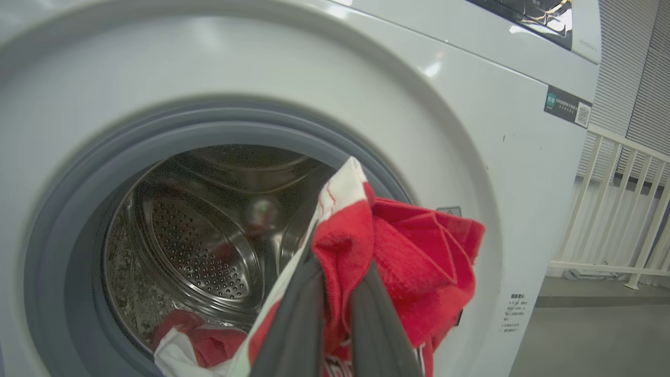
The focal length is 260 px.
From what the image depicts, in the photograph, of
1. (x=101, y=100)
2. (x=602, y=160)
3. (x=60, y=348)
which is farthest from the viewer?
(x=602, y=160)

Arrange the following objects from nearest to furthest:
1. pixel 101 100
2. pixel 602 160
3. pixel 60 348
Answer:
1. pixel 101 100
2. pixel 60 348
3. pixel 602 160

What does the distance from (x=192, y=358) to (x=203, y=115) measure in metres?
0.286

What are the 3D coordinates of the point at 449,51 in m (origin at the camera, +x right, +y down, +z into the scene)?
(0.077, -0.104, 0.173)

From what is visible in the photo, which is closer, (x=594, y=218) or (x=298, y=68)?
(x=298, y=68)

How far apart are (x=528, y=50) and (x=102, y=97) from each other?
288 mm

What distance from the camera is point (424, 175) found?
7.97 inches

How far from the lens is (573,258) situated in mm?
1295

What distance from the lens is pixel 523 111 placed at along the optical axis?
0.630ft

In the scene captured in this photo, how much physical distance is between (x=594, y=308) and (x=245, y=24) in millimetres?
1881

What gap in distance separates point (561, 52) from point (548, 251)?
16.7 cm

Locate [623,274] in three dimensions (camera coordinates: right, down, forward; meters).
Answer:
(1.618, 0.410, 1.366)

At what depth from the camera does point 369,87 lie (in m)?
0.175

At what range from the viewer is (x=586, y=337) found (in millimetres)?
1029

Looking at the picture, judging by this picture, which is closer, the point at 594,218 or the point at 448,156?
the point at 448,156

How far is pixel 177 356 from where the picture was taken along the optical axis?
281 mm

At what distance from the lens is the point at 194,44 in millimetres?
147

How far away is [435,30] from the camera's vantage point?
0.169 m

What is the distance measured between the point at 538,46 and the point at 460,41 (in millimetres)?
67

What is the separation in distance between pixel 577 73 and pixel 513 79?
0.063 m

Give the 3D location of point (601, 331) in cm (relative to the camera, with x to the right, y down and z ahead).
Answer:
(117.6, 58.1, 107.7)

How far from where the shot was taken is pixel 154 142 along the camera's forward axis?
0.159 m

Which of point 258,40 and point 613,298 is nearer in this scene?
point 258,40
